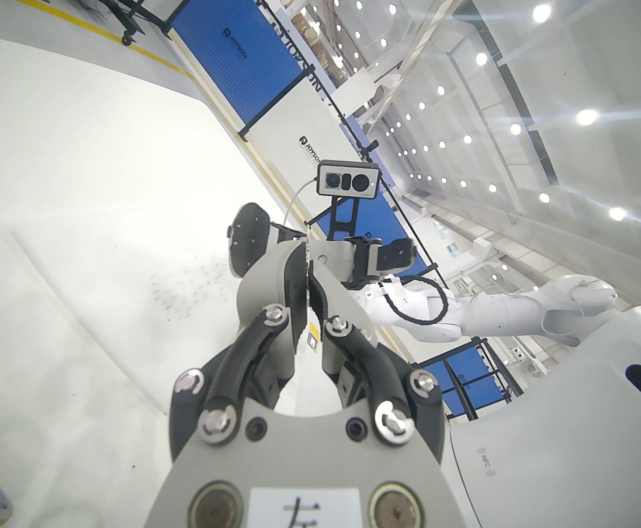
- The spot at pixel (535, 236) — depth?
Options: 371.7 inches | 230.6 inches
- 230.6 inches
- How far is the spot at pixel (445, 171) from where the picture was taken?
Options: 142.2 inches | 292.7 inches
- 292.7 inches
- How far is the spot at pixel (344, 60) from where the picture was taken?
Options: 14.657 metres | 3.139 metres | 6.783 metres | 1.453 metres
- 6.783 metres
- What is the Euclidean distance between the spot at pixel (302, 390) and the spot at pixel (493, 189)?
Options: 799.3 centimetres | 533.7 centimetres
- 799.3 centimetres
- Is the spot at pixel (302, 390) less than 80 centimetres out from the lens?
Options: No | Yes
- Yes
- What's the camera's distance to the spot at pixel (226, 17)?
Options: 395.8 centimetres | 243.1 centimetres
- 243.1 centimetres
